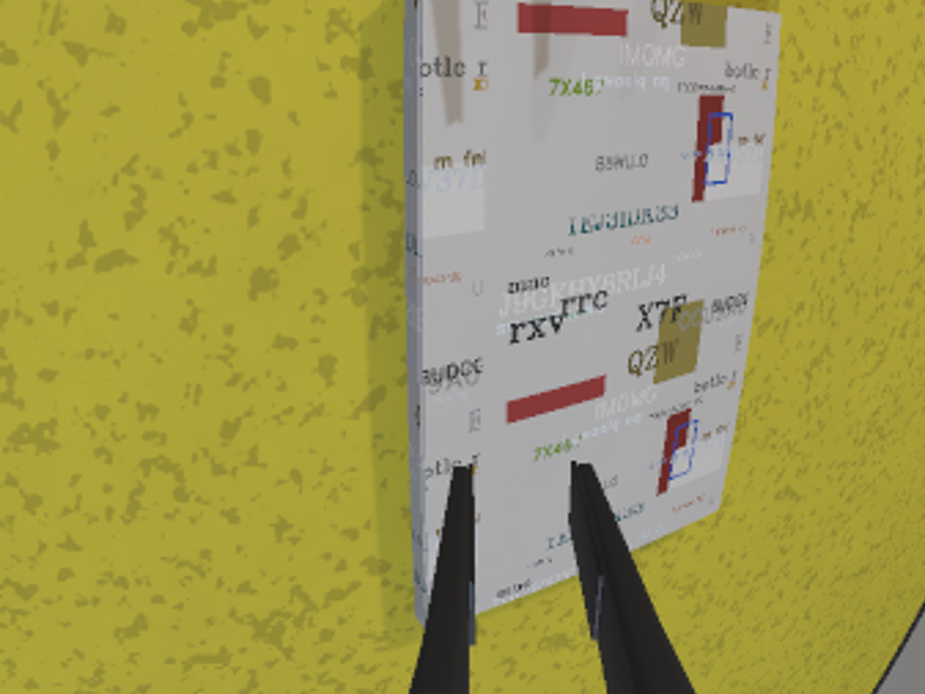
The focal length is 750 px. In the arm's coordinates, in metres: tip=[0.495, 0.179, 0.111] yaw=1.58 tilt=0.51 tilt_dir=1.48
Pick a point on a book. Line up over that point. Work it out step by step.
Book: at (577, 261)
Going straight down, the gripper lands at: (366, 346)
Offset right in the image ≈ 0.077 m
Offset up in the image ≈ 0.018 m
Image right, in the arm's axes = (cos(yaw), sin(yaw)) = (cos(1.58), sin(1.58)) = (-0.009, 1.000)
Image up, in the arm's axes = (-sin(yaw), cos(yaw)) = (-1.000, -0.009)
Move = offset right * image right + offset up * image up = 0.077 * (-0.009, 1.000) + 0.018 * (-1.000, -0.009) = (-0.019, 0.077) m
Goal = tip + move = (0.495, 0.179) + (-0.019, 0.077) = (0.476, 0.256) m
Distance to move = sqrt((-0.019)^2 + 0.077^2) = 0.079 m
Lined up to begin with (within 0.02 m)? 0.079 >= 0.02, so no
